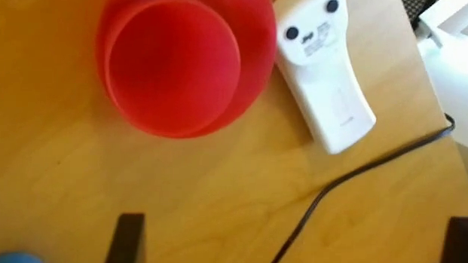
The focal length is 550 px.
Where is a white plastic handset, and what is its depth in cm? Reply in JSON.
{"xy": [313, 61], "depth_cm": 38.5}
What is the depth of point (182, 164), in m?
0.429
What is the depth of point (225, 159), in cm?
43.9
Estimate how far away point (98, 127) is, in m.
0.397
